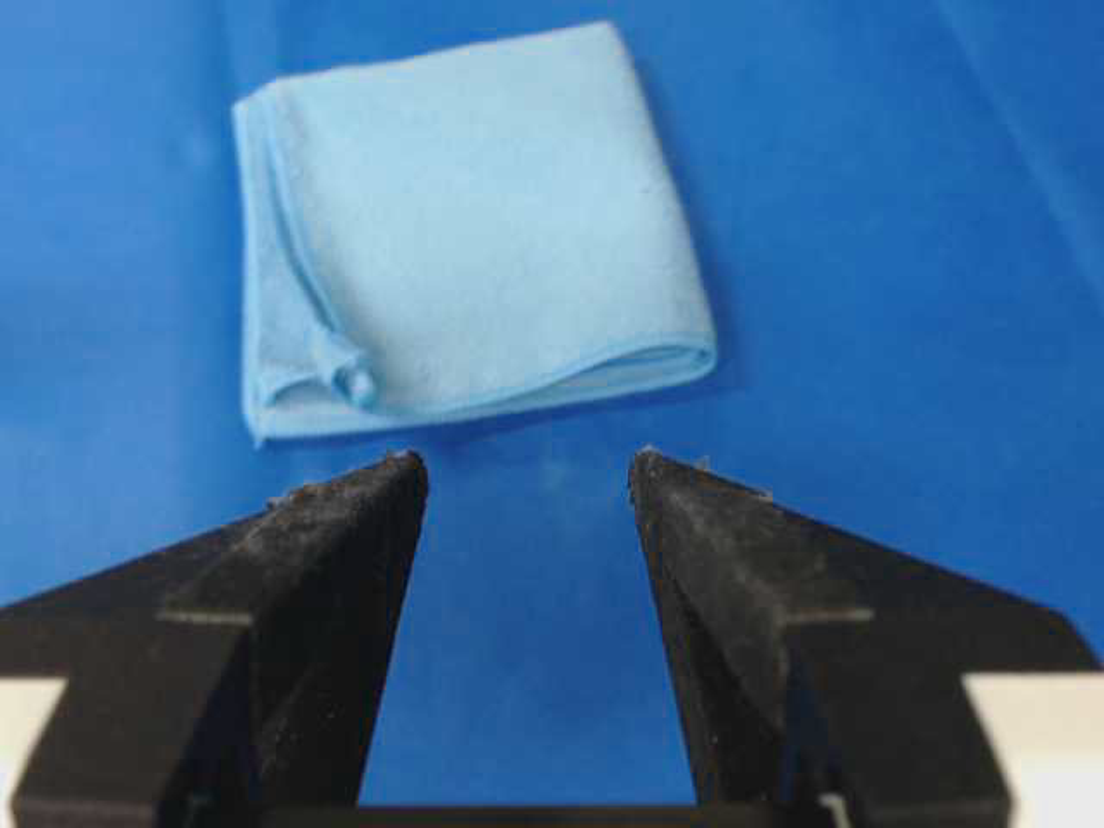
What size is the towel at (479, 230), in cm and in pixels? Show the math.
Physical size ~ 14.8 cm
Opposite edges: (246, 271), (676, 197)
Size in pixels = sqrt((676 - 246)**2 + (271 - 197)**2) = 436 px
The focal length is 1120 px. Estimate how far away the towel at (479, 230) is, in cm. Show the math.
Distance from the camera = focal length * physical size / size in pixels = 1120 * 14.8 / 436 = 38.0 cm
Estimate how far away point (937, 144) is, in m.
0.40
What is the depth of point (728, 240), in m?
0.38
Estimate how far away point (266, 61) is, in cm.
43.8
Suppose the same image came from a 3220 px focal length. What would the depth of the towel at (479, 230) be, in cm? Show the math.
Distance from the camera = focal length * physical size / size in pixels = 3220 * 14.8 / 436 = 109.3 cm
